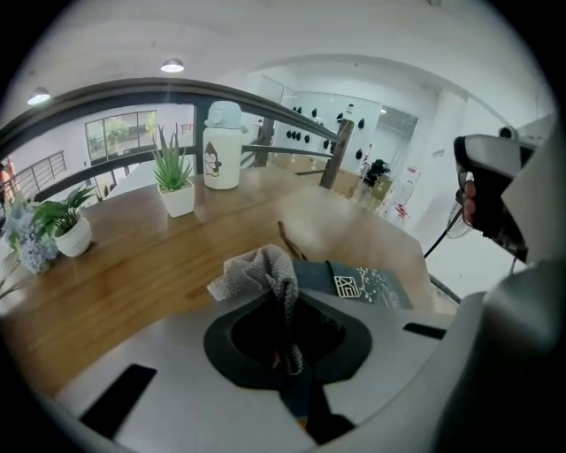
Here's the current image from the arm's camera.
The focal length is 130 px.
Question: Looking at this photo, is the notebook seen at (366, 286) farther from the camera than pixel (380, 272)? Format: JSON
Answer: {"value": false}

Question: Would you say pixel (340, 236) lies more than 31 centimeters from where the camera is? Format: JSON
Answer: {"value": false}

